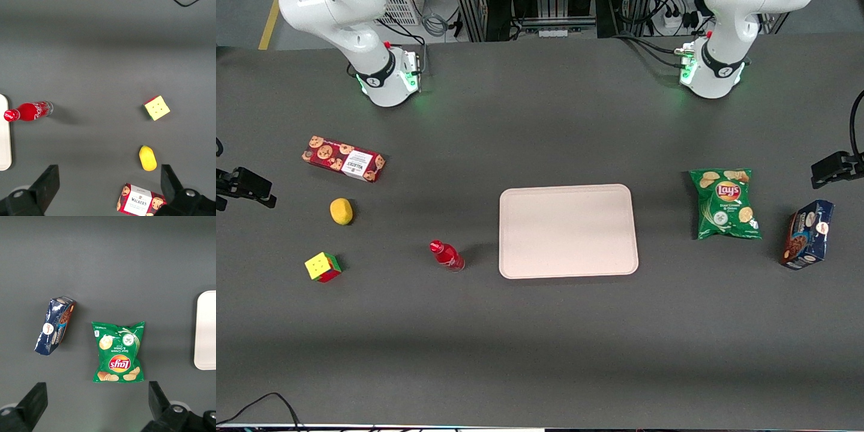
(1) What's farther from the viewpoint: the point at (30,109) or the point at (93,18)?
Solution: point at (93,18)
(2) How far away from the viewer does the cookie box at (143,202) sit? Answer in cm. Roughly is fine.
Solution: 56
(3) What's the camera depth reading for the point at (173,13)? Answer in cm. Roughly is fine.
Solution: 55
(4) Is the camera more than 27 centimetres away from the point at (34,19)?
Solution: Yep.
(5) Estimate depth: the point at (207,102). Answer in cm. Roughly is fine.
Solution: 56
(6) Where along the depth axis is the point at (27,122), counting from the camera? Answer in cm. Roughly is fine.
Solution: 61
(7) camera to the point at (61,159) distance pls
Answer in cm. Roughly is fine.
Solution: 62
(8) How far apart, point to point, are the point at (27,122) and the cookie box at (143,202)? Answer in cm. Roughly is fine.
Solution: 47
